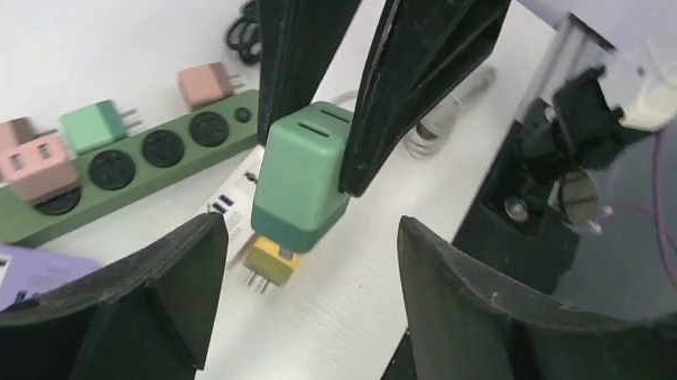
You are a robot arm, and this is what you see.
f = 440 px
1. Subtracting the camera distance of the white power strip @ <232, 200> from that of the green adapter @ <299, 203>, is the result positive or negative?
Negative.
2. To remove the green power strip @ <132, 168> from the shot by discarding one half, left or right, which half goes?
Left.
3. After an up-down flip of the picture, where would the green power strip @ <132, 168> sit relative to the green adapter: left or right?
Left.
